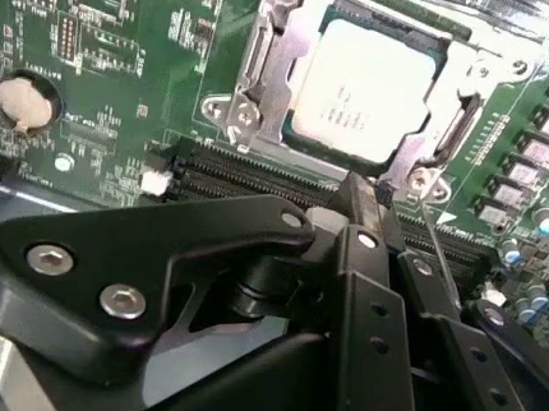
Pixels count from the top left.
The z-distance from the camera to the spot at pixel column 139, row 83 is 19.3 cm.
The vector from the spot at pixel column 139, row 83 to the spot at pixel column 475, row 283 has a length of 15.7 cm.
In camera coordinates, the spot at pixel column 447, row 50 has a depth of 16.3 cm.
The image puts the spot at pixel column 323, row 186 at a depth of 20.6 cm.
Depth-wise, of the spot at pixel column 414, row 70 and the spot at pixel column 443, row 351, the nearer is the spot at pixel column 443, row 351.
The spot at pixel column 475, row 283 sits 21.0 cm from the camera.
